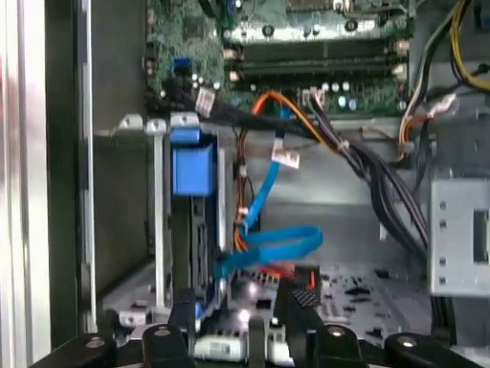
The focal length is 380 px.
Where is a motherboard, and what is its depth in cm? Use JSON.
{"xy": [295, 10], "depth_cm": 35.2}
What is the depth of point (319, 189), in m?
0.371
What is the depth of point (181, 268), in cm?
23.6
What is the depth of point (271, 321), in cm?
23.7
